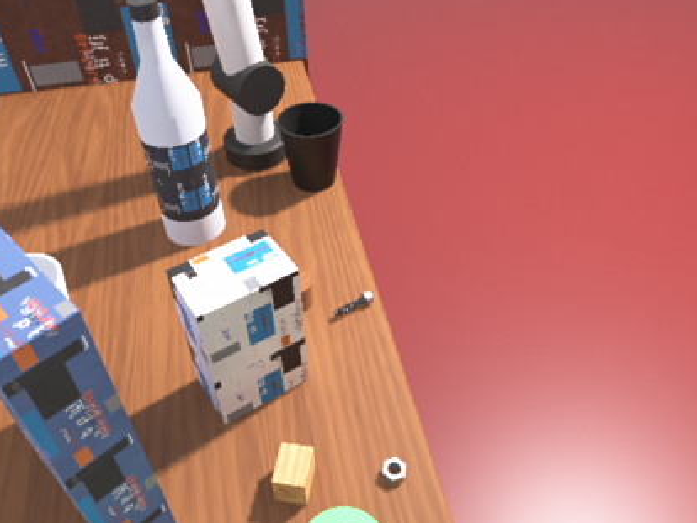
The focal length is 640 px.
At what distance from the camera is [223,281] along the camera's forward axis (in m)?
0.539

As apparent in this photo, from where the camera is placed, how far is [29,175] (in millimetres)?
920

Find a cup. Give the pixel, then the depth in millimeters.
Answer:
(312, 152), 821 millimeters

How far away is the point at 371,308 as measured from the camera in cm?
72.6

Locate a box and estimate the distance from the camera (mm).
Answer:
(243, 322), 547 mm

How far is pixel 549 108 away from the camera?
236.9 centimetres

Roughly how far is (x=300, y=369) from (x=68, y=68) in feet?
2.503

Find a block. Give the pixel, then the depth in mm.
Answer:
(293, 473), 551 mm

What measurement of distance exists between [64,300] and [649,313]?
5.242 feet

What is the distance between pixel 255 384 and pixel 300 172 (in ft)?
1.118

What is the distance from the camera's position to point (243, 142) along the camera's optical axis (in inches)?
35.67

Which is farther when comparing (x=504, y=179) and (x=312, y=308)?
(x=504, y=179)

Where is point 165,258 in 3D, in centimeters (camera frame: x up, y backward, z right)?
(0.4, -79.0, -22.8)

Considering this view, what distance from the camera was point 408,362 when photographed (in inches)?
61.25

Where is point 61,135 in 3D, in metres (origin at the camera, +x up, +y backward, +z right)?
(0.200, -0.996, -0.456)

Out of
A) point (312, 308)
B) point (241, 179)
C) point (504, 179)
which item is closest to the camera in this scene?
point (312, 308)

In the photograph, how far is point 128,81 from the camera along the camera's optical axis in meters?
1.117

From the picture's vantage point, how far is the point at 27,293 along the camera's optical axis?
0.361 metres

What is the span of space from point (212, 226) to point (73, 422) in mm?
434

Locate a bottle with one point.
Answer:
(172, 133)
